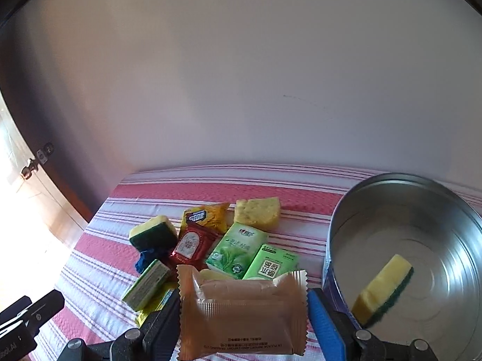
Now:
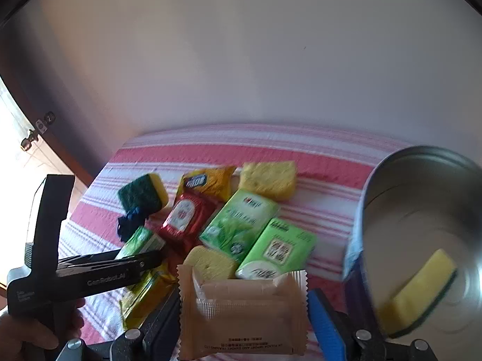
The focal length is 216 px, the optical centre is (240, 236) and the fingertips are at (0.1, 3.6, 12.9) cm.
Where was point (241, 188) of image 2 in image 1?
[236, 221]
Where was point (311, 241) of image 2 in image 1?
[295, 259]
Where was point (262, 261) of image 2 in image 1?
[258, 277]
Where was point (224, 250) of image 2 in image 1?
[226, 271]
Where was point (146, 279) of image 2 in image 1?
[159, 301]
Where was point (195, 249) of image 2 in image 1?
[202, 271]
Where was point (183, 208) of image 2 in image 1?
[189, 239]
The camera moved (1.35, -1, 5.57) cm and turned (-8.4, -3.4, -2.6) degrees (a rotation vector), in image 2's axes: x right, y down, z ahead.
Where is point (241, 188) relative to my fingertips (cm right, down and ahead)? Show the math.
Match in image 1: (236, 221)
Lens distortion: small
Without the rotation = (236, 221) rotated by (8.4, 3.4, 2.6) degrees = (250, 189)
Shift in x = 250 − 241 = 9 px, too small to triangulate
Estimated depth ≈ 25.3 cm
Right of the camera ≈ 0.1 cm
Down from the camera ≈ -5.8 cm
Offset = (right, down, depth) − fingertips = (0.1, -5.8, 25.3) − (0.1, 3.6, 12.9) = (0.0, -9.4, 12.4) cm
Between the fingers? no
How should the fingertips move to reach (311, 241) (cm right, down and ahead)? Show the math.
Match in image 1: (295, 259)
Lens distortion: too large to triangulate
Estimated depth ≈ 19.8 cm
Right of the camera ≈ 6.7 cm
Down from the camera ≈ 0.4 cm
Offset = (right, down, depth) − fingertips = (6.7, 0.4, 19.8) − (0.1, 3.6, 12.9) = (6.6, -3.2, 6.9) cm
Between the fingers? no
